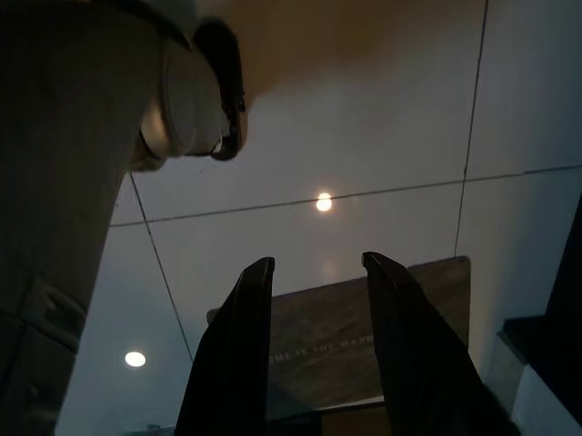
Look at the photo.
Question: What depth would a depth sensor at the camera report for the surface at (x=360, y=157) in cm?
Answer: 57.8 centimetres

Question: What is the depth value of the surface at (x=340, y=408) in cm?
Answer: 83.4 centimetres

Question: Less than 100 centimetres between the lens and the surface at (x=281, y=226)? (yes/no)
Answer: Yes

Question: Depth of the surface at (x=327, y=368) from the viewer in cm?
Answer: 77.5 centimetres

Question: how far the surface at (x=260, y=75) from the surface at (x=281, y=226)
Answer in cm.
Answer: 24.3 centimetres

